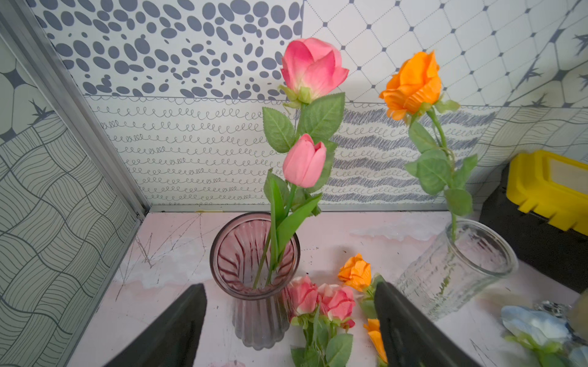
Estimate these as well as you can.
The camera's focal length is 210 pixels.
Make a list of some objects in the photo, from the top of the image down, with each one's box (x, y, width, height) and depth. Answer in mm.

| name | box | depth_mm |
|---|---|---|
| pink tulip | [281, 38, 68, 65] | 204 |
| orange rose | [379, 51, 63, 69] | 220 |
| pink tulip | [283, 134, 43, 54] | 188 |
| clear glass vase | [210, 212, 90, 138] | 266 |
| clear glass vase | [395, 219, 123, 102] | 275 |
| orange rose | [338, 254, 33, 37] | 385 |
| pink rose | [288, 276, 30, 40] | 351 |
| pink rose | [318, 284, 38, 43] | 346 |

